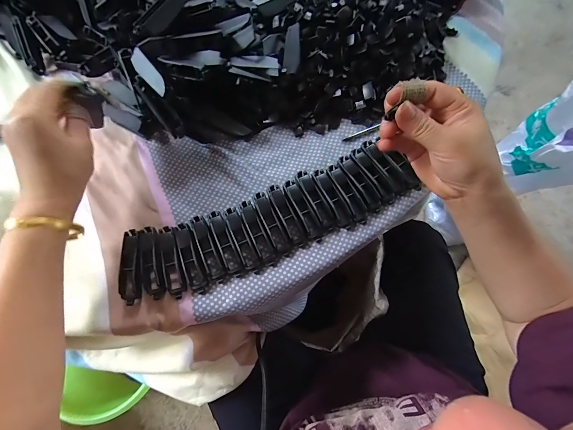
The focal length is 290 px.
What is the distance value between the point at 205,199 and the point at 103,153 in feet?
0.459

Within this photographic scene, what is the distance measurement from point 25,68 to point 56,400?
422 mm

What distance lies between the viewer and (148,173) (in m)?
0.353

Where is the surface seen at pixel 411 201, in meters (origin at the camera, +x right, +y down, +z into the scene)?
(0.144, -0.016, 0.338)

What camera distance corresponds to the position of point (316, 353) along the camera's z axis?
0.532 meters

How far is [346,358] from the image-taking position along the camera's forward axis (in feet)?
1.738

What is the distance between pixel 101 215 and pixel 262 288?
20.2 centimetres

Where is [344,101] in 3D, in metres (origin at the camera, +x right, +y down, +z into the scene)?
(0.072, -0.143, 0.366)

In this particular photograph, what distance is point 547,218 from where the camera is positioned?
1208 mm

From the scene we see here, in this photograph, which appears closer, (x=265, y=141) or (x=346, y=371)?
(x=265, y=141)

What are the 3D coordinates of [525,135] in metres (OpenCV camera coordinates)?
(0.675, -0.225, 0.826)

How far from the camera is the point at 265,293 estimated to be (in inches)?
11.99

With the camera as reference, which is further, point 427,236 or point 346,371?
point 427,236

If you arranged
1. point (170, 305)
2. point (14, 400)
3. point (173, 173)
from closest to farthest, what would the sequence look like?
point (14, 400), point (170, 305), point (173, 173)

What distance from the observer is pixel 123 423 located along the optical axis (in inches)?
36.49

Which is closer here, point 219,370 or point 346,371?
point 219,370

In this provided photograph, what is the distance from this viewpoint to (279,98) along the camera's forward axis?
1.187 feet

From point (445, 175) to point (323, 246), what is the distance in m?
0.136

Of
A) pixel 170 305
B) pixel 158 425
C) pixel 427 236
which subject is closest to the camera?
pixel 170 305

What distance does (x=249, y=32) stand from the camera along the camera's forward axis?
1.092 ft

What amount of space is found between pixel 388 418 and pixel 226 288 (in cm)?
19.7

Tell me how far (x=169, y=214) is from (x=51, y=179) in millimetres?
110

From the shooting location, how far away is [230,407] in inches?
16.45
